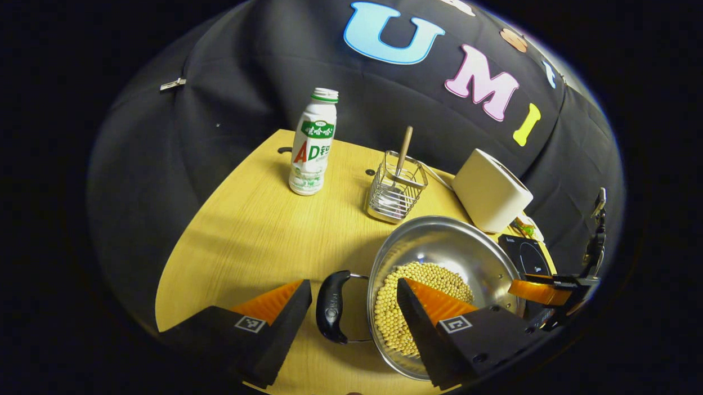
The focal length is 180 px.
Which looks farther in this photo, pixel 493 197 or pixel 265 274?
pixel 493 197

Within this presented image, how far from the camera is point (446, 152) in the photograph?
0.586 metres

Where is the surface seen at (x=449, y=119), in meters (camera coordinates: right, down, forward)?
(0.340, -0.310, 0.504)

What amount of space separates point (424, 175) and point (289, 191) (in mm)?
233

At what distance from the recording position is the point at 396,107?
491 millimetres

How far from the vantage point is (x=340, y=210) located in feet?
0.989

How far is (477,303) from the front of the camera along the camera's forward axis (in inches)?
7.52

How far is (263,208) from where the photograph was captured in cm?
25.2

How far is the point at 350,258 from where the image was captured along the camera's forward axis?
0.755 feet

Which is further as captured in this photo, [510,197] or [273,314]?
[510,197]

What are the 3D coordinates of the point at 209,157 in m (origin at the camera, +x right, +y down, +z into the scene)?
(-0.502, -0.164, 0.477)

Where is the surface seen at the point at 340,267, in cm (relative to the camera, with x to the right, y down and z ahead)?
(-1.4, 10.2, 21.4)

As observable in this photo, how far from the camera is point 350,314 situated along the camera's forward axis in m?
0.163

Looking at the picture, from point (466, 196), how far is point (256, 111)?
687mm

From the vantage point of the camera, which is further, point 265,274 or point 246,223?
point 246,223

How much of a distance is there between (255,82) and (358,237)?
1.844ft

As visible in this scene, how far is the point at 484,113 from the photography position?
474 millimetres

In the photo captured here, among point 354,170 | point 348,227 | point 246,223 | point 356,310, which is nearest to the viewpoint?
point 356,310

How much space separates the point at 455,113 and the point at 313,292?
27.02 inches

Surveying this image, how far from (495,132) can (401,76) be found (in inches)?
17.93

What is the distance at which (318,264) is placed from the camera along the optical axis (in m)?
0.209

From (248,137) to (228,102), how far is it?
6.47 inches

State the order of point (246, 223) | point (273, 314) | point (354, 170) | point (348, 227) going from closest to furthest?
point (273, 314), point (246, 223), point (348, 227), point (354, 170)
